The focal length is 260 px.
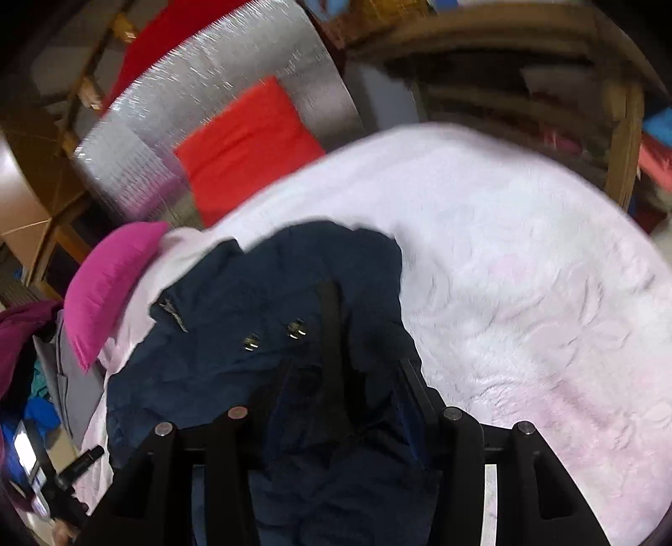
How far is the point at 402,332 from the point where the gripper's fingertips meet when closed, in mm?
45

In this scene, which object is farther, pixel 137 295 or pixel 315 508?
pixel 137 295

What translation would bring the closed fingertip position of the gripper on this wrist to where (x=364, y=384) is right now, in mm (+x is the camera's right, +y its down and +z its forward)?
(13, 17, 20)

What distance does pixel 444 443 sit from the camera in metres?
0.065

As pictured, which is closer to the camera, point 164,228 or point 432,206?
point 432,206

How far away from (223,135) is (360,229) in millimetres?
651

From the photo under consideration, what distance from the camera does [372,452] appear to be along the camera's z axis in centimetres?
13.1

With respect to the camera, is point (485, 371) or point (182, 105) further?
point (182, 105)

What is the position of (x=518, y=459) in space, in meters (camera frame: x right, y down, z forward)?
(0.051, 0.047, 0.049)

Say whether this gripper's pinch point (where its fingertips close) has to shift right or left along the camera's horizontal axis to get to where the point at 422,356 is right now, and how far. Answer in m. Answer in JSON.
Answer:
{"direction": "right", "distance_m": 0.060}

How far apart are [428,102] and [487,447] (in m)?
0.982

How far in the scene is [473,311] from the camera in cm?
17.6

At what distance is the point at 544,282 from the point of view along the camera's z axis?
15.8cm

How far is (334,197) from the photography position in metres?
0.368

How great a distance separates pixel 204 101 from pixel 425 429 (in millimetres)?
932

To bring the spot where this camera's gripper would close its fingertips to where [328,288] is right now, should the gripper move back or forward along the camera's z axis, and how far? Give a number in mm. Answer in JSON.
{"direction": "forward", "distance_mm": 55}

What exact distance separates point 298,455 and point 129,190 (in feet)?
3.371

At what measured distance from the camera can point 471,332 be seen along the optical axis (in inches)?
6.61

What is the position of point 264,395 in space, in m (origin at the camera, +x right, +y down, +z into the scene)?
(-0.027, 0.036, 0.085)

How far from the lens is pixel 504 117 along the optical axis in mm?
488

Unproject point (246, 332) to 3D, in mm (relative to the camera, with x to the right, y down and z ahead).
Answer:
(-73, 28, 192)

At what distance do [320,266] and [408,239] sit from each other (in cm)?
9.6

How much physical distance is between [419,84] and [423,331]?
88.7 centimetres

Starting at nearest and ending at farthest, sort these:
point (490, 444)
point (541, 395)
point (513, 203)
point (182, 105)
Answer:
point (490, 444) → point (541, 395) → point (513, 203) → point (182, 105)

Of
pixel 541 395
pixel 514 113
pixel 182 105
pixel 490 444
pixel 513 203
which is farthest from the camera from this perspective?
pixel 182 105

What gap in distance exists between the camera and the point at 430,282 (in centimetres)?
20.9

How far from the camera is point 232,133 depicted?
1.916 ft
